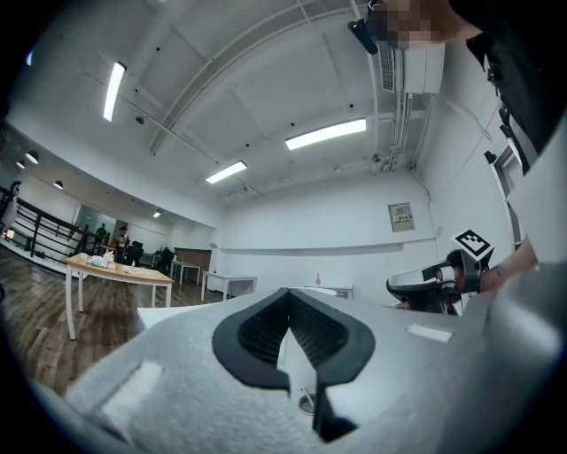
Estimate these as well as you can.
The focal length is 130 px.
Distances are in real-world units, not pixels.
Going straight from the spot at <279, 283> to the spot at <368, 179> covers 9 feet.
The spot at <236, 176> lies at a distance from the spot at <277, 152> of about 4 feet.
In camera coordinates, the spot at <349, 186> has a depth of 8 feet.
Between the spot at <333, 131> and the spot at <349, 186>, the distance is 4 feet.
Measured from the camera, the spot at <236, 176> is 10 feet away.
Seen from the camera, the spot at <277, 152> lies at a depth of 8 feet.
